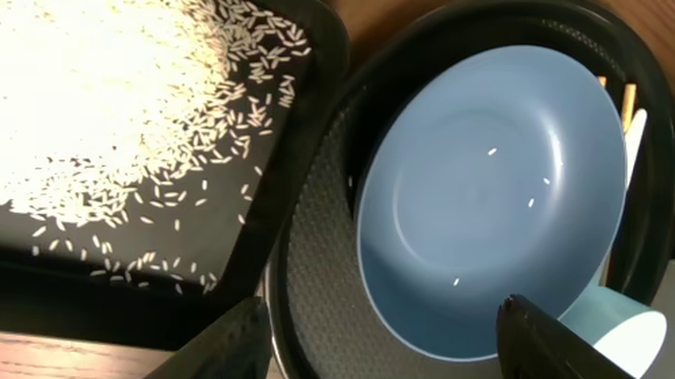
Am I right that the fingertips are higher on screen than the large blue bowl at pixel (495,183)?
no
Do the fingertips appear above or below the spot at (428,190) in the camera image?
below
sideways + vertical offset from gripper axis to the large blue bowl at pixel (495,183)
7.9cm to the right and 8.0cm down
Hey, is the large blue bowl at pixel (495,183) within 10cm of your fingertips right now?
no
